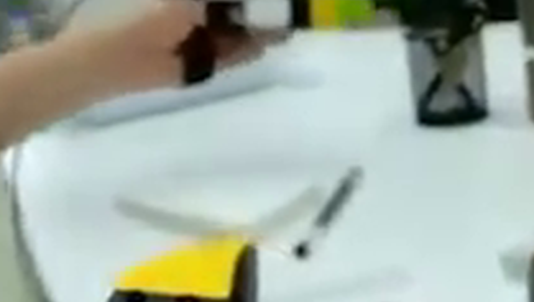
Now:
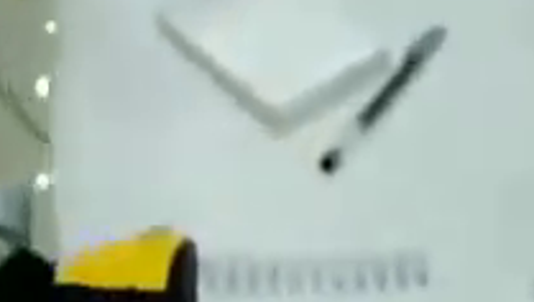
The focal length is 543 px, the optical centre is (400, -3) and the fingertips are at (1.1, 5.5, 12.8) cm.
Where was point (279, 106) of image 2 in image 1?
[248, 223]
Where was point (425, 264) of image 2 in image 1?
[407, 274]
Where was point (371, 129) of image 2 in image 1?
[328, 227]
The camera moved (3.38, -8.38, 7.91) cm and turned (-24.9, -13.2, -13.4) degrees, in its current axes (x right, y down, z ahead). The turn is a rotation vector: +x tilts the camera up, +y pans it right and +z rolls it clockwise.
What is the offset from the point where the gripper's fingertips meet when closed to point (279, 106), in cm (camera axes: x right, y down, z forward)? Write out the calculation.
In image 1: (248, 223)
Lens distortion: too large to triangulate
Depth ≈ 30.6 cm
Right of the camera ≈ -7.0 cm
Down from the camera ≈ 6.3 cm
From the fingertips = (right, down, depth) − fingertips = (-7.0, 6.3, 30.6) − (1.1, 5.5, 12.8) = (-8.1, 0.8, 17.8) cm
If I closed now, would that point be between the fingertips? no
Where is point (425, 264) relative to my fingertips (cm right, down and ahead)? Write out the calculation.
In image 1: (407, 274)
Lens distortion: significant, but it mostly cancels in the depth
Without the rotation = (407, 274) rotated by (24.9, 13.2, 13.4) degrees = (495, 29)
Shift in y = 29 − 264 = -235 px
Pixels from centre = 29 − (-3) = 32 px
Depth = (focal length × move down − pixels from centre × move ahead) ÷ shift = (543 × (-8.38) − 32 × 7.91) ÷ (-235) = (-4550.34 − 253.12) ÷ (-235) = -4803.46 ÷ (-235) = 20.4 cm
Right of the camera ≈ 1.0 cm
Down from the camera ≈ 11.0 cm
From the fingertips = (right, down, depth) − fingertips = (1.0, 11.0, 20.4) − (1.1, 5.5, 12.8) = (-0.1, 5.5, 7.6) cm
If I closed now, would that point be between the fingertips? no
